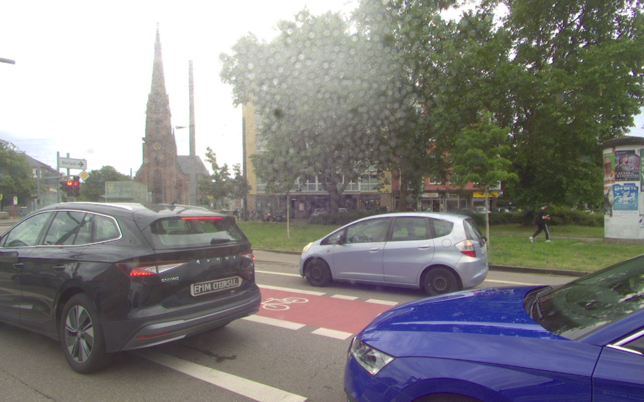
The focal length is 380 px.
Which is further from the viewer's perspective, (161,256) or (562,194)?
(562,194)

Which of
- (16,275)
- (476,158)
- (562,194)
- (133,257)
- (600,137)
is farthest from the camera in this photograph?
(600,137)

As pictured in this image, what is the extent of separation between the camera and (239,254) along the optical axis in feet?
13.6

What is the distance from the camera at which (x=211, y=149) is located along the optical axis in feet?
93.7

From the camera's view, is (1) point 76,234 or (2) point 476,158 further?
(2) point 476,158

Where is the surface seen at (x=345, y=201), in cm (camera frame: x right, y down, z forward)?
(320, 0, 5128)

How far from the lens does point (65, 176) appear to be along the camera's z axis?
47.7 metres

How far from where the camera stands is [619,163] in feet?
49.4

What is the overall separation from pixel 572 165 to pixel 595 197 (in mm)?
2404

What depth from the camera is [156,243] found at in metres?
3.38

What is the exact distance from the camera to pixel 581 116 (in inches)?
755

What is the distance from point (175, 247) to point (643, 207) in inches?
704

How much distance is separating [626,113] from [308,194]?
35.1m

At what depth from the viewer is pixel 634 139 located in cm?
1481

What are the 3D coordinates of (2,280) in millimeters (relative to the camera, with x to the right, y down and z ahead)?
(-3649, 872, 4273)

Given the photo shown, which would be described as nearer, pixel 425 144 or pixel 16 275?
pixel 16 275

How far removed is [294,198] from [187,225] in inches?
1857

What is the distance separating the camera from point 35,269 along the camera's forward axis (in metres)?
4.01

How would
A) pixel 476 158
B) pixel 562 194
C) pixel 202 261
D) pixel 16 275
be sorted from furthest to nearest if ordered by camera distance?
pixel 562 194, pixel 476 158, pixel 16 275, pixel 202 261

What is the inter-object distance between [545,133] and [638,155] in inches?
270

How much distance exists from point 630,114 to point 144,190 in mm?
41705

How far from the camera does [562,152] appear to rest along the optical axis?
2753 cm

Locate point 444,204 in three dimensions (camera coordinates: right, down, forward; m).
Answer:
(16.72, 0.45, 51.46)
